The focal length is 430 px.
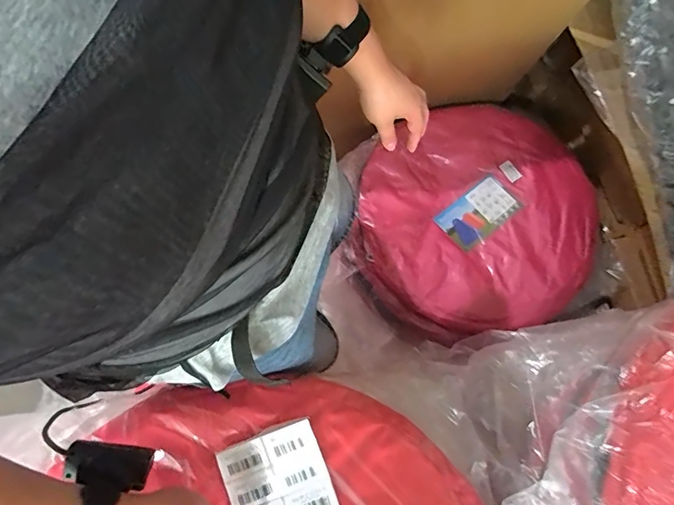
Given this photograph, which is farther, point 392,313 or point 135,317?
point 392,313

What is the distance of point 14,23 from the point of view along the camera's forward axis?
0.136 meters

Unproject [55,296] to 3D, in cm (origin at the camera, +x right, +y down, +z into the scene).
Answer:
(-11.0, 1.7, 17.0)

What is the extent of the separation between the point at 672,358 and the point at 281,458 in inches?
16.04

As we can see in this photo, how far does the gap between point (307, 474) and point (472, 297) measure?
2.014 feet

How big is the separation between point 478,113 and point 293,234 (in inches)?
36.02

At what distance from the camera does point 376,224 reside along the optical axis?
0.982 meters

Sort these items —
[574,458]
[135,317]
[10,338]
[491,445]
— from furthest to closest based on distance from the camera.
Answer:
1. [491,445]
2. [574,458]
3. [135,317]
4. [10,338]

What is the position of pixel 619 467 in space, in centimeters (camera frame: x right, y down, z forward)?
(27.7, 21.0, 42.5)

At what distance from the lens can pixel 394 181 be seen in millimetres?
1010

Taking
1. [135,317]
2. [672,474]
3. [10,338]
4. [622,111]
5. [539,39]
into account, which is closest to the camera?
[10,338]

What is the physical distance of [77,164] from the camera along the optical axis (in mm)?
157

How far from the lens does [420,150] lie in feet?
3.377

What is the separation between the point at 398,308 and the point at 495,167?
1.362 feet

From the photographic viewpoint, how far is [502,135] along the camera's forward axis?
1060mm

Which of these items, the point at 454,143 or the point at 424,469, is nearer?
the point at 424,469

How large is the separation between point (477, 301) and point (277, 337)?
0.670 metres

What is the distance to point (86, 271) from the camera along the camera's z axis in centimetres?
17.4

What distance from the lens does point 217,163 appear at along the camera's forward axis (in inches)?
8.08

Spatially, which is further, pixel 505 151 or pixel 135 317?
pixel 505 151

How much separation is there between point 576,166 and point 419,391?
777 mm

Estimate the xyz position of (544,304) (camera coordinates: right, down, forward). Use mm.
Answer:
(445, 112, 931)

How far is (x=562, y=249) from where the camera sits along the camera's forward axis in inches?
38.04
